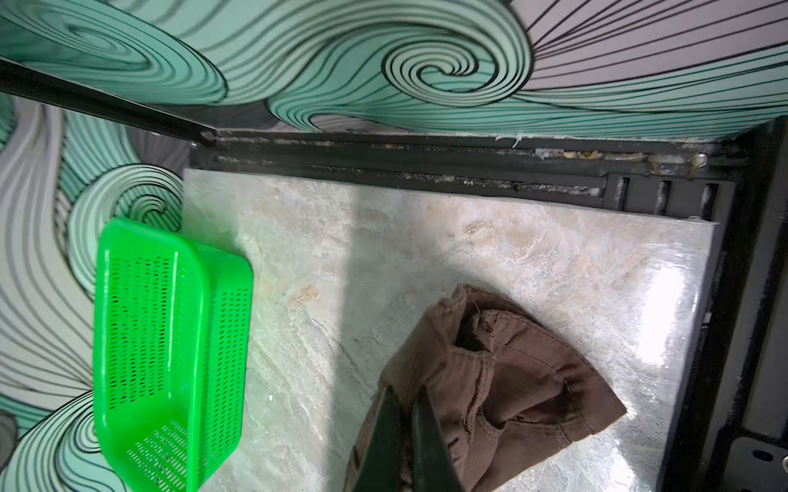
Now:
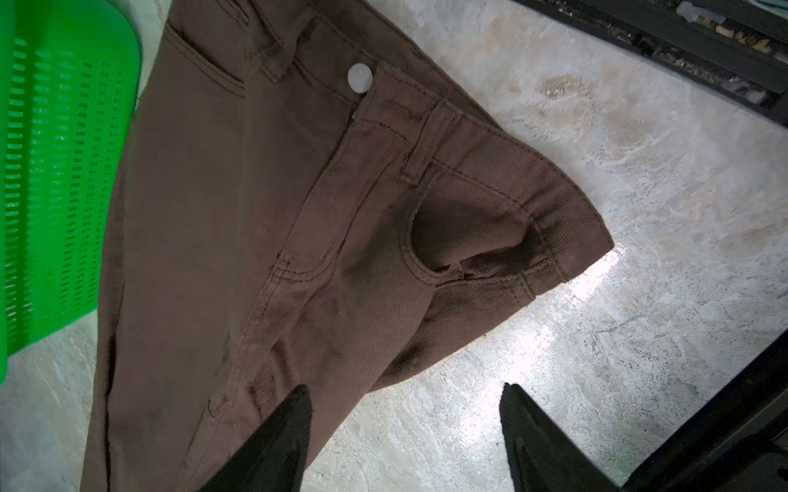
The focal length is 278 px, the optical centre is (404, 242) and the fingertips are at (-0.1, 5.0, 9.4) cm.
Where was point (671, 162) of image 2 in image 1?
[554, 248]
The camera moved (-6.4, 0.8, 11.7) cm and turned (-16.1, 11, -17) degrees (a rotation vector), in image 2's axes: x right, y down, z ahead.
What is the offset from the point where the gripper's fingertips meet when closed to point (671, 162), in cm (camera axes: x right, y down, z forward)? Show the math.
Match in image 1: (554, 248)
Lens distortion: small
With the camera's turn undone = (554, 248) rotated by (16.1, -11, 17) degrees = (496, 206)
Disparity in x = 496 − 671 = -175 px
Pixels from centre = 496 − 404 = 92 px
Depth = (focal length × move right − pixels from centre × move ahead) ÷ disparity = (278 × (-6.4) − 92 × 11.7) ÷ (-175) = (-1779.2 − 1076.4) ÷ (-175) = -2855.6 ÷ (-175) = 16.3 cm
Right of the camera ≈ 15.7 cm
Down from the camera ≈ -4.5 cm
From the fingertips = (right, down, depth) − fingertips = (15.7, -4.5, 16.3) − (-0.1, 5.0, 9.4) = (15.8, -9.5, 6.9) cm
Between the fingers? no
